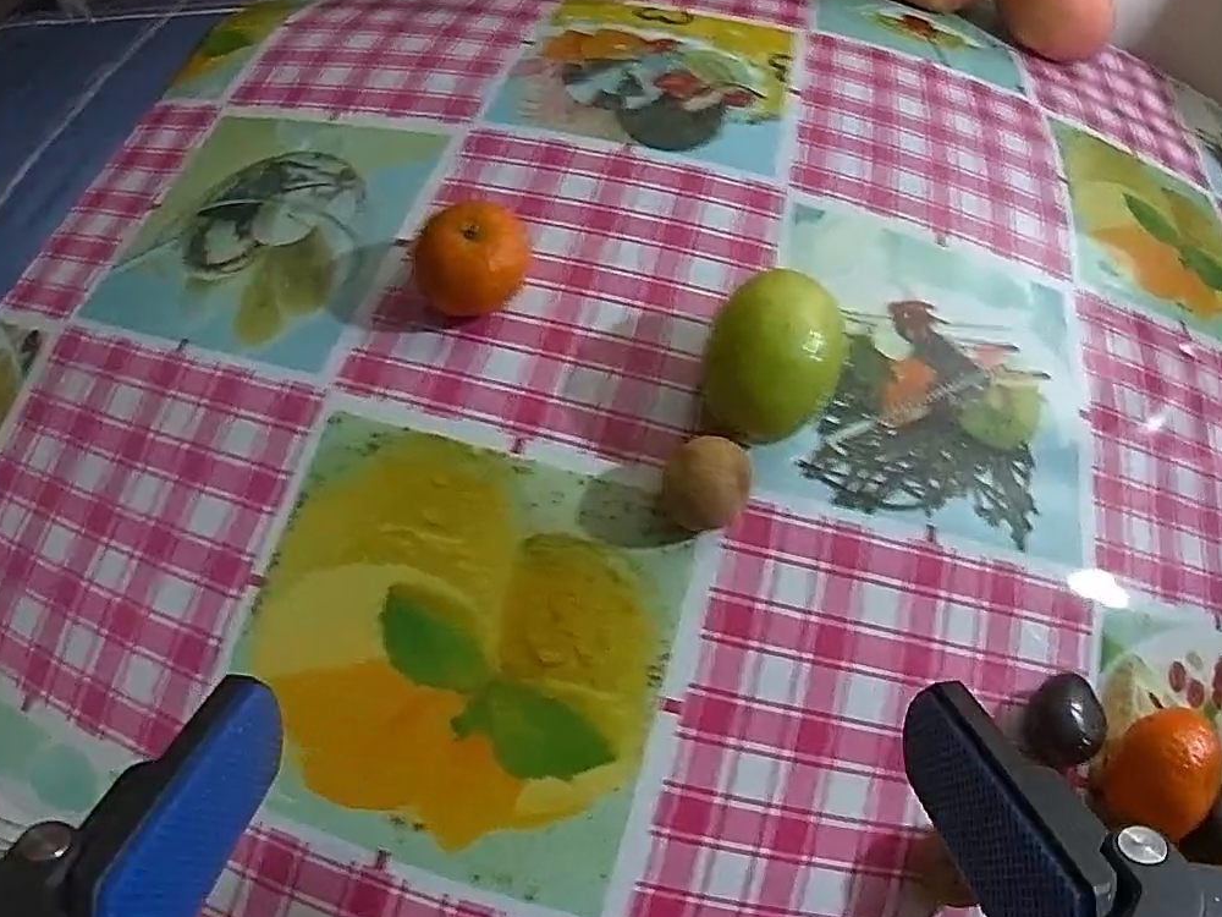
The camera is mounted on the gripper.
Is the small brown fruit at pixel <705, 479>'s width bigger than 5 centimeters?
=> No.
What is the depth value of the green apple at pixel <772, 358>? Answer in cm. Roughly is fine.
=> 19 centimeters.
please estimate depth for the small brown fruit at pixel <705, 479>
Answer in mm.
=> 188 millimeters.
